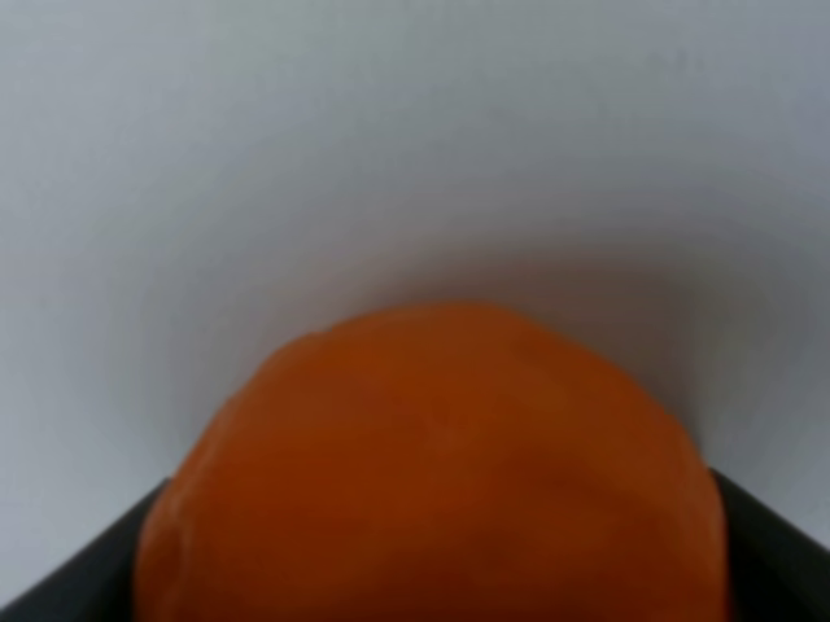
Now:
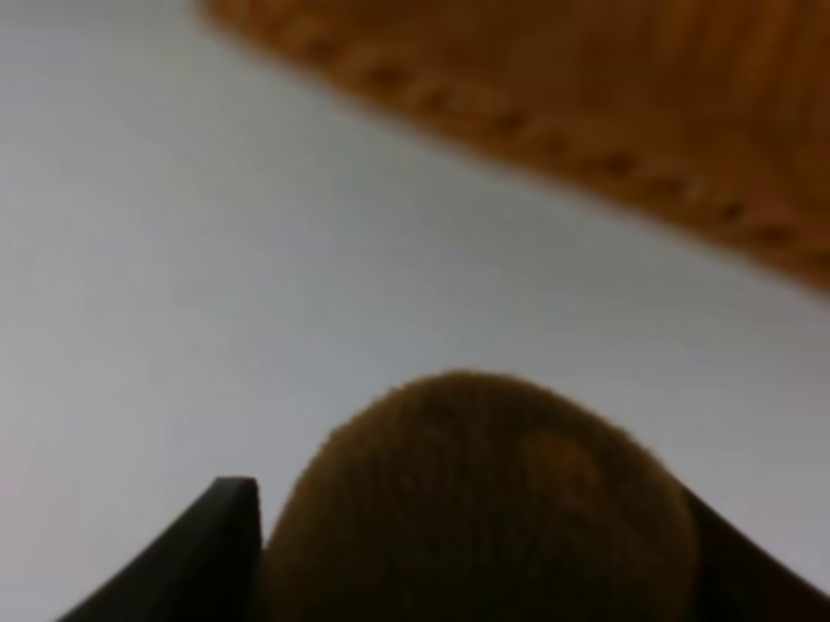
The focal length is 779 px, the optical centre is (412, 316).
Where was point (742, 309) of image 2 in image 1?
out of view
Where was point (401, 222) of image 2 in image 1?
out of view
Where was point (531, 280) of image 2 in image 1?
out of view
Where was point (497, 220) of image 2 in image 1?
out of view
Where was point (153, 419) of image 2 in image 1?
out of view
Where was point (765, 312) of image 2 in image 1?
out of view
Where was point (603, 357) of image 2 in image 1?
out of view
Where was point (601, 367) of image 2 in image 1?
out of view
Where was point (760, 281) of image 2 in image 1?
out of view
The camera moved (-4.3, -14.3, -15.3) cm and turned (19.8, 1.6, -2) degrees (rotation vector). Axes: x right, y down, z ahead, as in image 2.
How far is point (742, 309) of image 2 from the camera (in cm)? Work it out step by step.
Match in image 1: out of view, so can't triangulate
Depth by eye ≈ 23.6 cm
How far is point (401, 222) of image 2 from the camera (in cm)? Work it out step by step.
Match in image 1: out of view, so can't triangulate
Depth by eye ≈ 23.5 cm
